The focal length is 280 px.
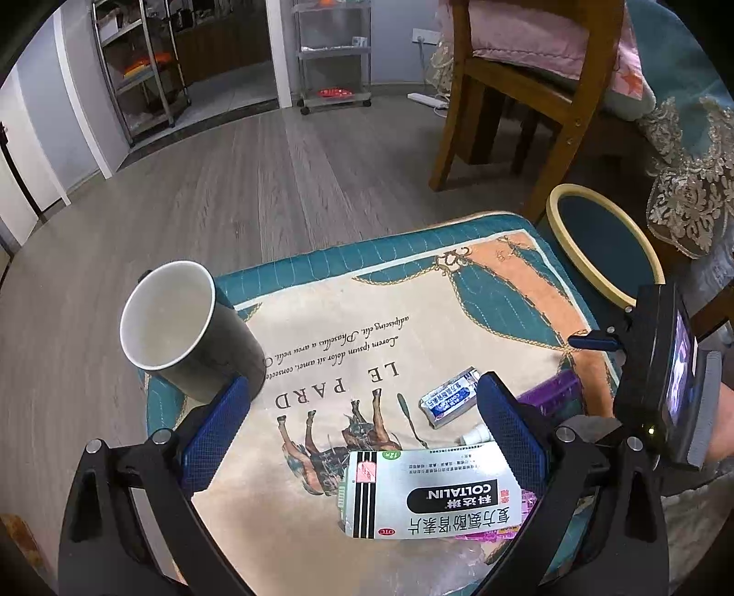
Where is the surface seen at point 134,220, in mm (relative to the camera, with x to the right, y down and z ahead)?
(-833, -289, 745)

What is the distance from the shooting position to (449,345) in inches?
10.14

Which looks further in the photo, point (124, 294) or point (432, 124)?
point (432, 124)

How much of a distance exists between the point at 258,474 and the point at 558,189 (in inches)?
21.42

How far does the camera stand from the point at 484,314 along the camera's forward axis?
274 mm

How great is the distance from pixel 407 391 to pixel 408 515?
10.9 centimetres

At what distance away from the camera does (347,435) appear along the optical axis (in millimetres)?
215

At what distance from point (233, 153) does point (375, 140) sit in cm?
56.1

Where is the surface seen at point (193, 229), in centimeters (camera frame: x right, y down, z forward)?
(-49.0, -20.4, 69.1)

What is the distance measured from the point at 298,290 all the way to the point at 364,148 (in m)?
0.806

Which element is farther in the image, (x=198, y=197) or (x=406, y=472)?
(x=198, y=197)

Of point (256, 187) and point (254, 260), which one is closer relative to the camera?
point (254, 260)

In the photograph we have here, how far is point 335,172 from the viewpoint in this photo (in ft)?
2.655

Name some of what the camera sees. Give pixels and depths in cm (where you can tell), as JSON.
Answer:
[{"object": "medicine box", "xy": [436, 495], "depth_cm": 15.8}, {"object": "black cup", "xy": [193, 335]}]

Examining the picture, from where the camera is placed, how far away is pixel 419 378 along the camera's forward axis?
0.794 ft

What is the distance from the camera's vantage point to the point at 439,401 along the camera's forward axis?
0.727 ft

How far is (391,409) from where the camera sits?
0.227 meters

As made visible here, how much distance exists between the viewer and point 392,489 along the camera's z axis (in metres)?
0.168
